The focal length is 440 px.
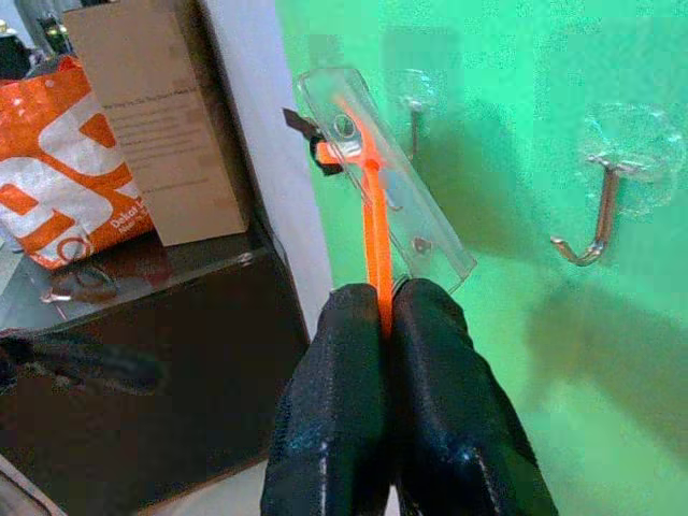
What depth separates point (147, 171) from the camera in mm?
778

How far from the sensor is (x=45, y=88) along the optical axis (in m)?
0.72

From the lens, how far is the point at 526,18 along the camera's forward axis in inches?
4.40

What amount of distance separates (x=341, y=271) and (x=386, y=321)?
1.028 ft

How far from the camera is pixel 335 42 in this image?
0.23 meters

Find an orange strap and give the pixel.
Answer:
[374,231]

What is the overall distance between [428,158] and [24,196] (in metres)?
0.86

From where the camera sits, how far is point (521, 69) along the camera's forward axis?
0.12 meters

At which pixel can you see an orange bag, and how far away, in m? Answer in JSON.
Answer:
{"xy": [60, 160], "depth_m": 0.775}

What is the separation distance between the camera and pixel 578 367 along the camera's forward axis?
0.440ft

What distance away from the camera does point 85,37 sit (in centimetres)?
67.0

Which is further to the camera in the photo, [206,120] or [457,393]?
[206,120]

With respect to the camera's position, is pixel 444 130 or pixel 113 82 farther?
pixel 113 82

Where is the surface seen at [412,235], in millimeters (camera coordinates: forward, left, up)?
(122, -19, 5)

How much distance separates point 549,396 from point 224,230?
0.75m

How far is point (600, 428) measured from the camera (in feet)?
0.44

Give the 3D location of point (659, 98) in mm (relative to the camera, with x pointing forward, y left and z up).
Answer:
(88, -65, 32)

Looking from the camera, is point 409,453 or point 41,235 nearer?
point 409,453

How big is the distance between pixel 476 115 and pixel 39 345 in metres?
0.20
